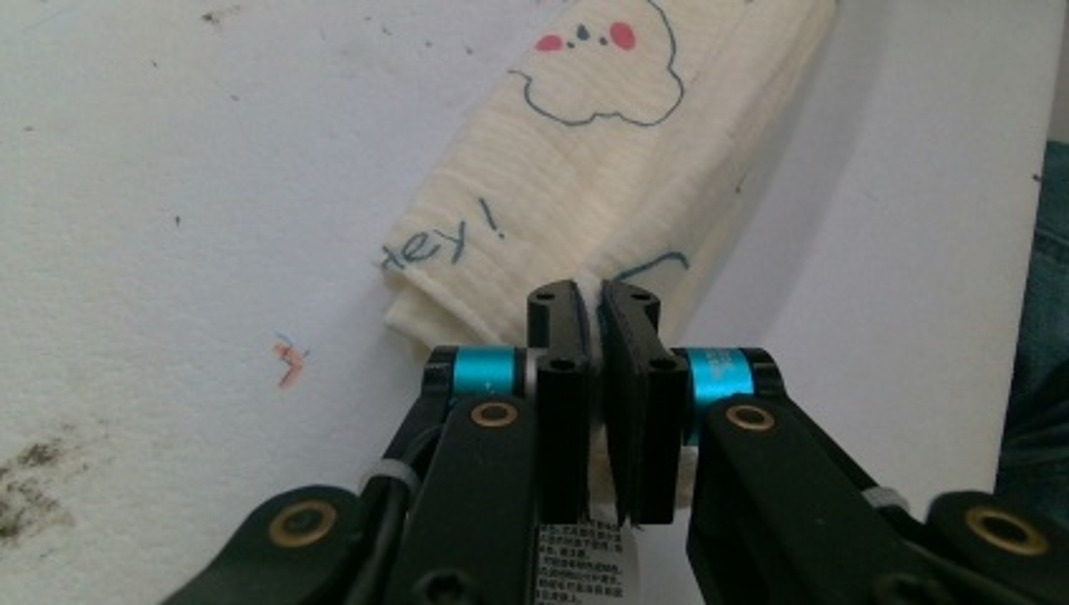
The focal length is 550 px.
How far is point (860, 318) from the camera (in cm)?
14.1
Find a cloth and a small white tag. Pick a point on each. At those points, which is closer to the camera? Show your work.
Cloth: pixel (576, 190), depth: about 14.5 cm
Small white tag: pixel (588, 555), depth: about 8.8 cm
Compare the depths: 8.8 < 14.5
Closer: small white tag
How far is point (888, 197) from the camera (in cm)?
16.4
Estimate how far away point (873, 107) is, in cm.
18.4
